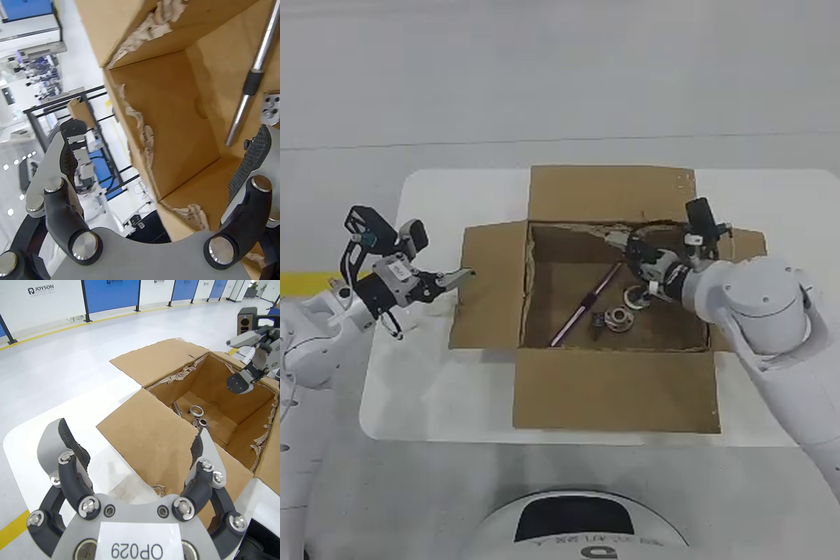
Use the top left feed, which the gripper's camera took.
Pixel (134, 76) is at a depth of 29.8 cm.
In camera coordinates, the rod @ (262, 60) has a depth of 20.2 cm.
The camera is separated from the small drilled block @ (274, 107) by 21.4 cm.
The camera depth at pixel (149, 147) is 31.4 cm.
The camera depth at pixel (181, 107) is 33.7 cm.
